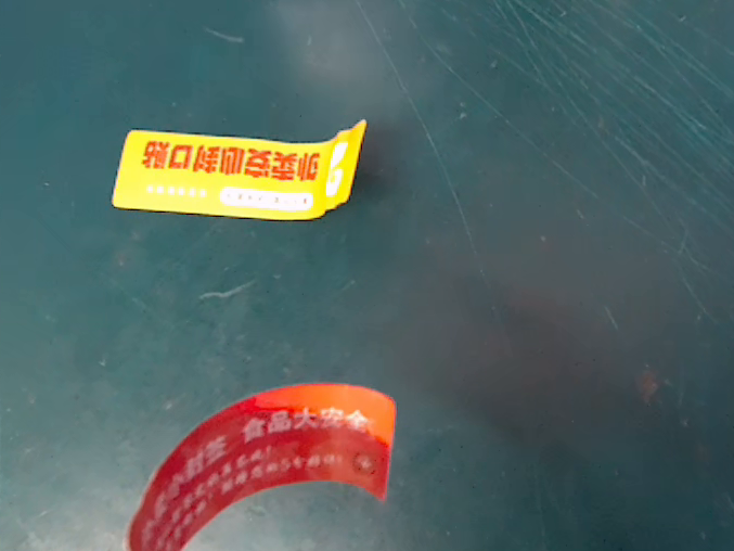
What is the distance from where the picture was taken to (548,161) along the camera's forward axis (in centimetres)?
19.6

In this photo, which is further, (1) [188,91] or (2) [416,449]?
(1) [188,91]

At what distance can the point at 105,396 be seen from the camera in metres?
0.21

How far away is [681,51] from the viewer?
19.5cm

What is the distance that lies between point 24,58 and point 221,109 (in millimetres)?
62

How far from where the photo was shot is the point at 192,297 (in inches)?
8.17

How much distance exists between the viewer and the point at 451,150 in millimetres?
202

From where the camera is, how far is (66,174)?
0.22m

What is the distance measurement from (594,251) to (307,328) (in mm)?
79

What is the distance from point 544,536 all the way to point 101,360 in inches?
4.89

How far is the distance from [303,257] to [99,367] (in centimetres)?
6.0

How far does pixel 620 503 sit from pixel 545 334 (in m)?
0.04

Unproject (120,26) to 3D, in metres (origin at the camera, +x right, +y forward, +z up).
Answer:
(-0.070, 0.230, 0.068)

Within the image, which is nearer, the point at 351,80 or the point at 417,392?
the point at 417,392

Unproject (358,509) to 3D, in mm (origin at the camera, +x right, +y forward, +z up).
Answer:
(-1, 187, -55)

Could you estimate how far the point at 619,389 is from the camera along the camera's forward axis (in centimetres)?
17.9

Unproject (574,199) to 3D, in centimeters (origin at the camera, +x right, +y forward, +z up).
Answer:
(5.7, 19.2, 2.0)

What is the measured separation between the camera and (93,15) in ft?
0.76

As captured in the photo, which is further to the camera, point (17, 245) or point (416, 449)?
point (17, 245)

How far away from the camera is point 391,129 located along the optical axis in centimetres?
20.7

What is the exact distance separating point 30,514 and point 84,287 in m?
0.06
